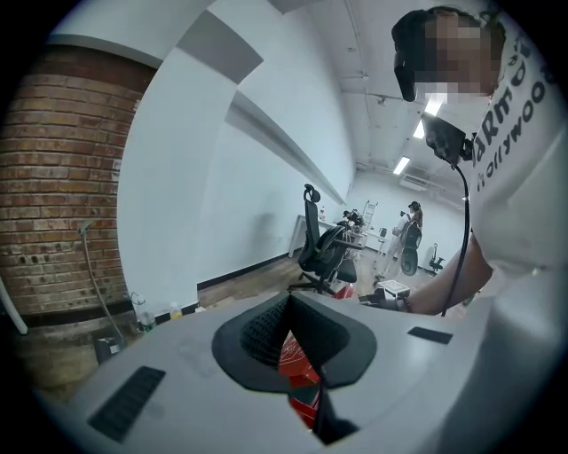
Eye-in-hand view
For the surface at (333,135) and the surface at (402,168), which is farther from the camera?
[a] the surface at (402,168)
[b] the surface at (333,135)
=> a
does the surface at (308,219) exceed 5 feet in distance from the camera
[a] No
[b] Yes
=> a
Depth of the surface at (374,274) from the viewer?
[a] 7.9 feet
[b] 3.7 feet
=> a
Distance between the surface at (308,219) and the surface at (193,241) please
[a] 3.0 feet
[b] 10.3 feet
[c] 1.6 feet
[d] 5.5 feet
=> a
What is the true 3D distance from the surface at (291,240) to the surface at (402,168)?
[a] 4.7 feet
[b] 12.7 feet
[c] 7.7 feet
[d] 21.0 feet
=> b
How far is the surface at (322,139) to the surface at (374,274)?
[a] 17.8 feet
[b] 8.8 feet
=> b
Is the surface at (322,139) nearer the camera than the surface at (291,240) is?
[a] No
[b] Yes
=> b
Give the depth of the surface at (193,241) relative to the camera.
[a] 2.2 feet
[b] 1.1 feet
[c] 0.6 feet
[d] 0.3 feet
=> a
